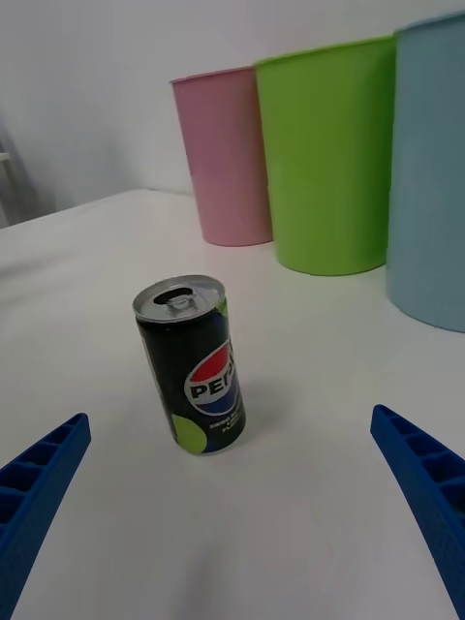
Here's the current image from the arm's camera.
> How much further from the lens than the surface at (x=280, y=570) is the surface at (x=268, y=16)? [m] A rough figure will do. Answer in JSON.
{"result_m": 0.37}
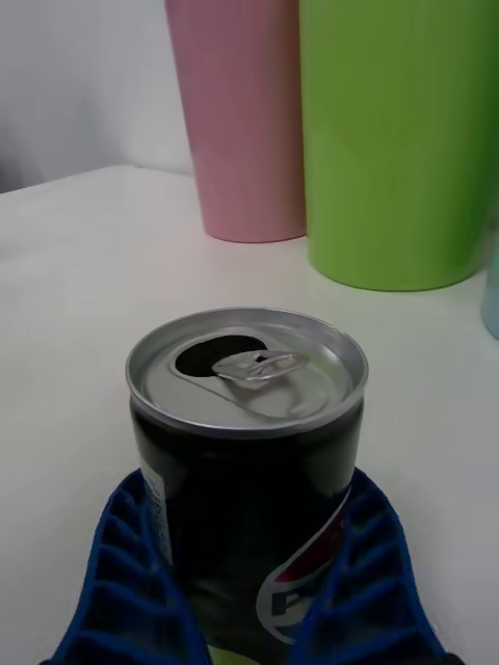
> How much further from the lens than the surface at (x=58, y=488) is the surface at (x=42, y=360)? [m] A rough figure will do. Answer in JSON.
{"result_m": 0.09}
